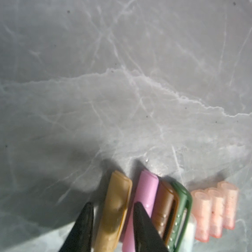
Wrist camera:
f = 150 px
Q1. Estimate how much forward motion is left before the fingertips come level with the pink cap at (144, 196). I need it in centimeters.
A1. The pink cap at (144, 196): 0.7 cm.

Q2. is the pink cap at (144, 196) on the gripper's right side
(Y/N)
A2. Y

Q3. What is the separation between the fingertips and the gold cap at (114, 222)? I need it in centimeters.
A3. The fingertips are 0.5 cm from the gold cap at (114, 222).

